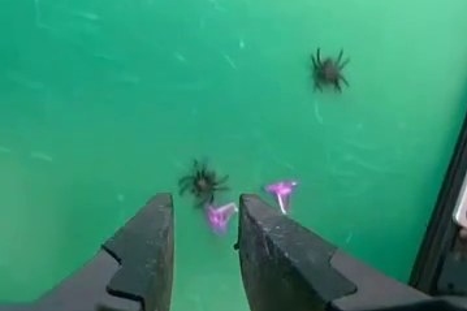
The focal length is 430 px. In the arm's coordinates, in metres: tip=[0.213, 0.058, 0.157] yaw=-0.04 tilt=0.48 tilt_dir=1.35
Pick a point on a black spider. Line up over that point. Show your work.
Black spider: pixel (203, 180)
Where the gripper would land: (165, 205)
Gap right in the image ≈ 0.025 m
Gap up in the image ≈ 0.017 m
Image right, in the arm's axes = (cos(yaw), sin(yaw)) = (cos(-0.04), sin(-0.04)) = (0.999, -0.040)
Image up, in the arm's axes = (-sin(yaw), cos(yaw)) = (0.040, 0.999)
Move = gap right × image right + gap up × image up = 0.025 × (0.999, -0.040) + 0.017 × (0.040, 0.999) = (0.026, 0.016) m
Goal = tip + move = (0.213, 0.058) + (0.026, 0.016) = (0.239, 0.074) m
Length of the move = √(0.026² + 0.016²) = 0.031 m
Lined up before moving (within 0.02 m)? 0.031 ≥ 0.02, so no
